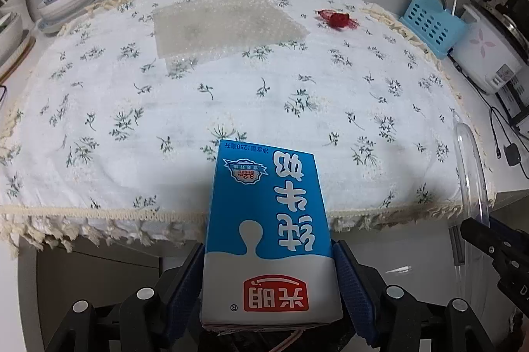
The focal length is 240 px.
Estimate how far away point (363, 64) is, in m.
0.324
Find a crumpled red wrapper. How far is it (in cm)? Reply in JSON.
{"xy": [335, 18], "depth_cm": 33.8}
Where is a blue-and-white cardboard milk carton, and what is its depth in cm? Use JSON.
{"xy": [267, 230], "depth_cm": 11.5}
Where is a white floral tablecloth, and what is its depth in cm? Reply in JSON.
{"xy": [233, 98], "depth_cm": 25.3}
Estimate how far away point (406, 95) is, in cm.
32.1
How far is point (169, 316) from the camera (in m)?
0.068
